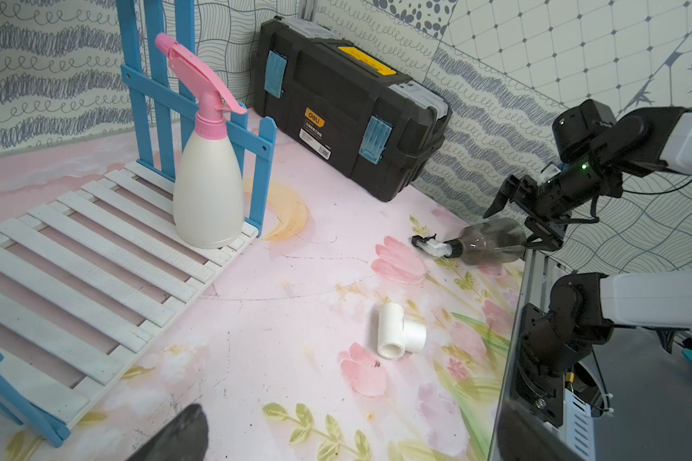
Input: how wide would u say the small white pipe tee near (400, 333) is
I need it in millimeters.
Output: 61
